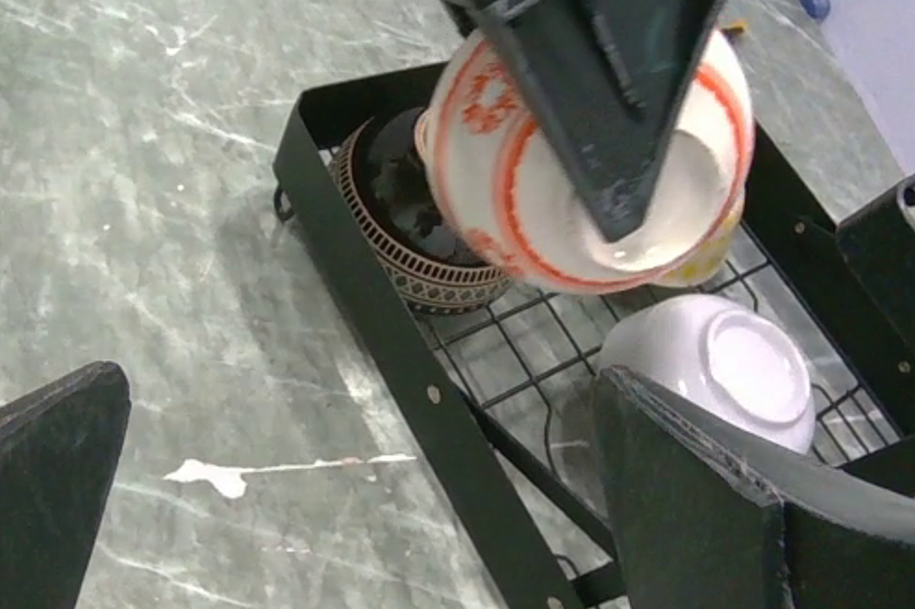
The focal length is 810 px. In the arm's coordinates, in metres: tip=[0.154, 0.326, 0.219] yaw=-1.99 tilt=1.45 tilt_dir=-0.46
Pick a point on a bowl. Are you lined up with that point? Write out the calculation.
Bowl: at (710, 348)
Spot straight below the gripper: (199, 601)
Error right in the image ≈ 0.212 m
Error up in the image ≈ 0.112 m
Image right, in the arm's axes = (cos(yaw), sin(yaw)) = (cos(-1.99), sin(-1.99)) = (-0.407, -0.913)
Image up, in the arm's axes = (-sin(yaw), cos(yaw)) = (0.913, -0.407)
Move = error right · image right + error up · image up = 0.212 · (-0.407, -0.913) + 0.112 · (0.913, -0.407) = (0.016, -0.239) m
Target = tip + move = (0.154, 0.326) + (0.016, -0.239) = (0.170, 0.087) m
Length of the move = √(0.016² + (-0.239)²) = 0.240 m
Lined up (within 0.02 m)? 0.240 ≥ 0.02, so no
